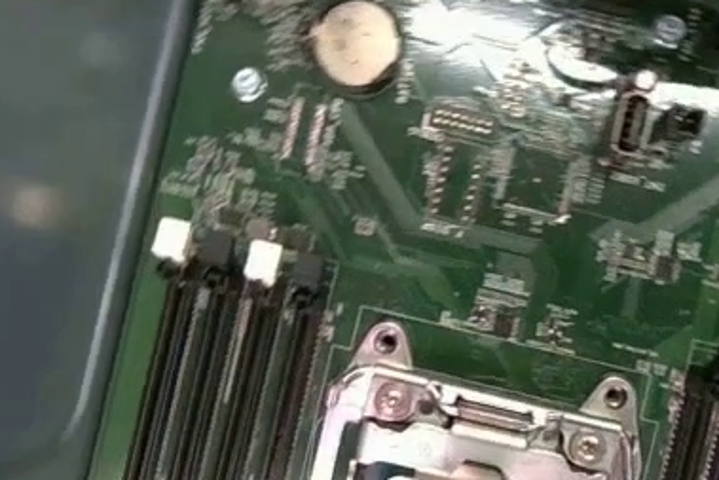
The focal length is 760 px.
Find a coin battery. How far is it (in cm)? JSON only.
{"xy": [355, 42], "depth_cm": 17.3}
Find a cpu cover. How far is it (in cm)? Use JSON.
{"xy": [463, 427], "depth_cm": 17.4}
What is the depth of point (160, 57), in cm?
17.2
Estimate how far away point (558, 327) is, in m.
0.179
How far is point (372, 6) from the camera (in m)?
0.173
